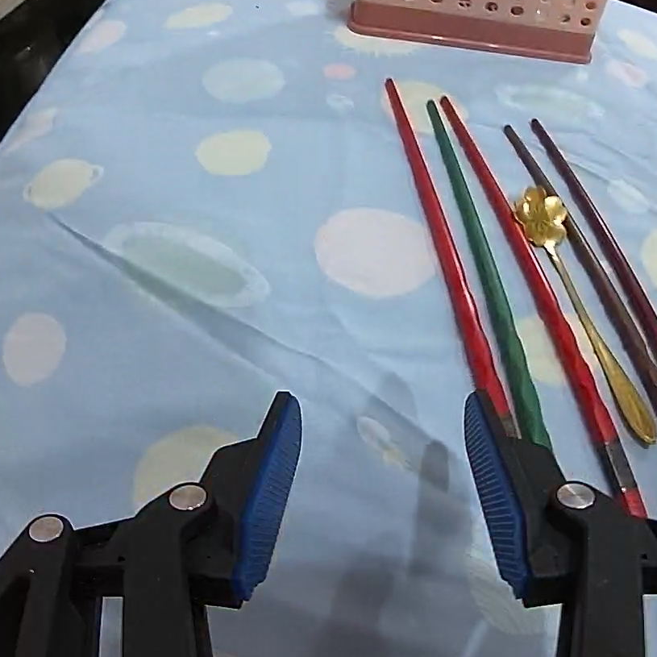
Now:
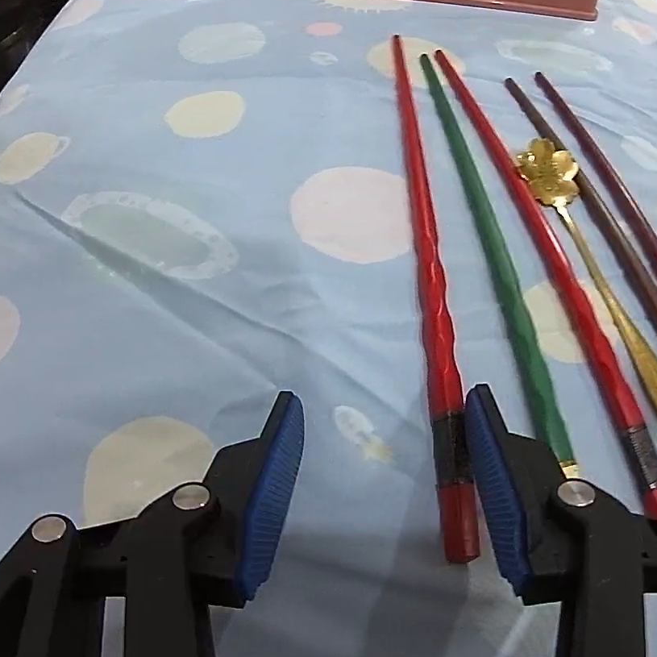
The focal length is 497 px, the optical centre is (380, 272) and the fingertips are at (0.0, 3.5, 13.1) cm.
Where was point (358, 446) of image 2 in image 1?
[378, 453]
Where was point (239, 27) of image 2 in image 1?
[259, 64]
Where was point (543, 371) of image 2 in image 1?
[532, 391]
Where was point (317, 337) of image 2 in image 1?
[341, 360]
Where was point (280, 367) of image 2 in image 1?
[310, 385]
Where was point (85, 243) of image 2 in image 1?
[126, 269]
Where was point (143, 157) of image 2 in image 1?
[176, 191]
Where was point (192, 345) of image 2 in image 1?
[231, 365]
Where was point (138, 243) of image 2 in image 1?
[178, 272]
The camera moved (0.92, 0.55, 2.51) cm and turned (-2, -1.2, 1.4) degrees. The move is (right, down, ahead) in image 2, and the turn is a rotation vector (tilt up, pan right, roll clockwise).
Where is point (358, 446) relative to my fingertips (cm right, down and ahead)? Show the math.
Same point in image 1: (378, 453)
Lens distortion: small
Without the rotation = (378, 453) rotated by (2, 1.2, -1.4) degrees = (393, 433)
Disparity in x = 393 − 358 = 35 px
Pixels from centre = 393 − 380 = 13 px
Depth = (focal length × move right − pixels from centre × move ahead) ÷ disparity = (497 × 0.92 − 13 × 2.51) ÷ 35 = (457.24 − 32.63) ÷ 35 = 424.61 ÷ 35 = 12.1 cm
Right of the camera ≈ -0.6 cm
Down from the camera ≈ 4.4 cm
Offset = (right, down, depth) − fingertips = (-0.6, 4.4, 12.1) − (0.0, 3.5, 13.1) = (-0.6, 0.9, -1.0) cm
Between the fingers? yes
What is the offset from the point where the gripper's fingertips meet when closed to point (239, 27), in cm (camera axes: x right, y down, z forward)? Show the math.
Same point in image 1: (259, 64)
Lens distortion: too large to triangulate
Depth ≈ 25.0 cm
Right of the camera ≈ -8.0 cm
Down from the camera ≈ -14.0 cm
Offset = (right, down, depth) − fingertips = (-8.0, -14.0, 25.0) − (0.0, 3.5, 13.1) = (-8.0, -17.5, 11.9) cm
Between the fingers? no
